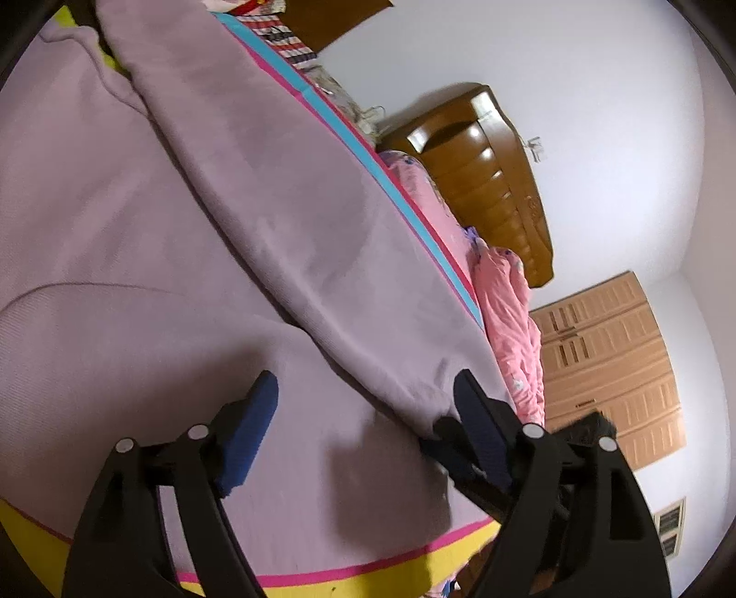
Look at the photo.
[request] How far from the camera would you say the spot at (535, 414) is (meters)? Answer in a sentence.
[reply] The distance from the camera to the spot at (535, 414) is 1.010 meters.
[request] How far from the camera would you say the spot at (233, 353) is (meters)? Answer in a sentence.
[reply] The distance from the camera to the spot at (233, 353) is 0.115 meters.
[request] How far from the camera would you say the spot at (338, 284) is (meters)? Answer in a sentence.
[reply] The distance from the camera to the spot at (338, 284) is 0.182 meters.
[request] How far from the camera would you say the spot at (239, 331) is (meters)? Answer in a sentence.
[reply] The distance from the camera to the spot at (239, 331) is 0.122 meters.
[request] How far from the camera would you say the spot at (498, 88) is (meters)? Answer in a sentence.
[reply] The distance from the camera to the spot at (498, 88) is 1.085 meters.
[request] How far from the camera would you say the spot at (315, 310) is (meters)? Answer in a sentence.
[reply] The distance from the camera to the spot at (315, 310) is 0.160 meters.
